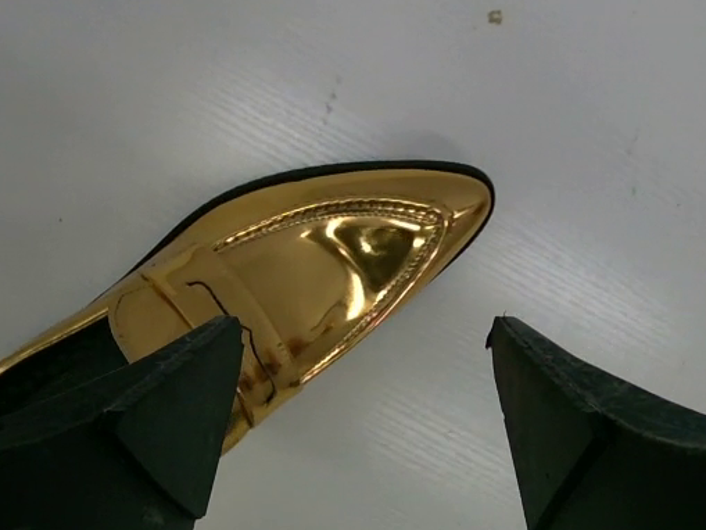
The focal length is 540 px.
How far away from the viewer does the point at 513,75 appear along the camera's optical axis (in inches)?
11.45

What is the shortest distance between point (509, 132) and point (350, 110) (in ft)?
0.290

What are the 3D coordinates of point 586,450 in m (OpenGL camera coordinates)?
(0.035, -0.028, -0.079)

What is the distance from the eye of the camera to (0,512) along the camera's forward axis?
0.061m

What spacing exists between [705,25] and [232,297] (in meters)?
0.298

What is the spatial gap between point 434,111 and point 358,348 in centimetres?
13.7

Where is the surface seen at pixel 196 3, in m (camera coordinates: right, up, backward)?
(-0.079, 0.132, -0.279)

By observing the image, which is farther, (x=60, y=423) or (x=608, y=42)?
(x=608, y=42)

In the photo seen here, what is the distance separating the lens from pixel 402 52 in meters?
0.287

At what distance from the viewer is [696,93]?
29.7cm

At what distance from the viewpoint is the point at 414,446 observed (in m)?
0.314

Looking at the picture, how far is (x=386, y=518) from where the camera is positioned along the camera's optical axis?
0.319 metres

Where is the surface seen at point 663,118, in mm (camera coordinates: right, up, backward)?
(178, 84, -298)

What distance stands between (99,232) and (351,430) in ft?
0.571

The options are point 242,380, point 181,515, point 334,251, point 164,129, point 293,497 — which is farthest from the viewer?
point 293,497

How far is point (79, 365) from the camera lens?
22.0 cm

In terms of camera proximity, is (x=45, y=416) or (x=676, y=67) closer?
(x=45, y=416)

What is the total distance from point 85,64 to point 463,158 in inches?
7.90

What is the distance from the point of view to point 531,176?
0.298m

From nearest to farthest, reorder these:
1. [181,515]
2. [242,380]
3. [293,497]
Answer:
1. [181,515]
2. [242,380]
3. [293,497]

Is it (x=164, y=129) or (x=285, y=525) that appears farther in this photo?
(x=285, y=525)

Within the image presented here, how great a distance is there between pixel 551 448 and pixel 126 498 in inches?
2.87

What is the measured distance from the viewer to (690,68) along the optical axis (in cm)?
29.5
